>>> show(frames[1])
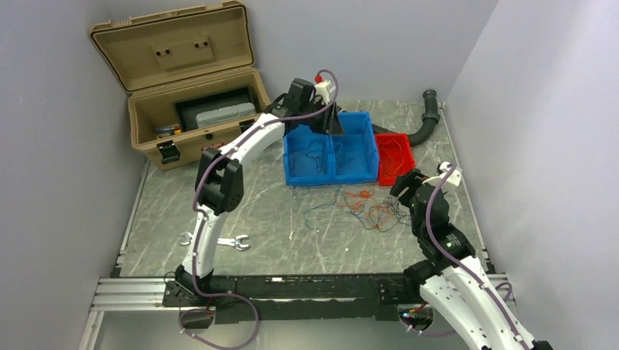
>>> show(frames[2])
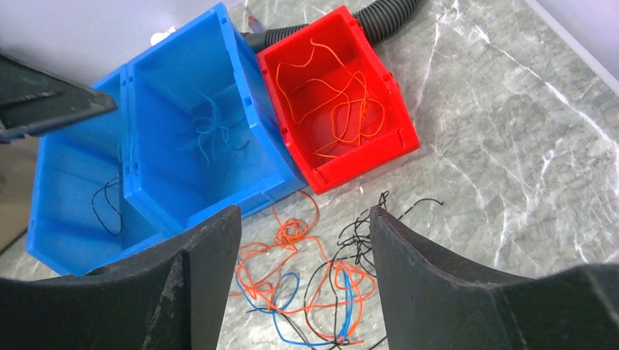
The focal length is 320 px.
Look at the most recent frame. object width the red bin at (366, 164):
4.7 in
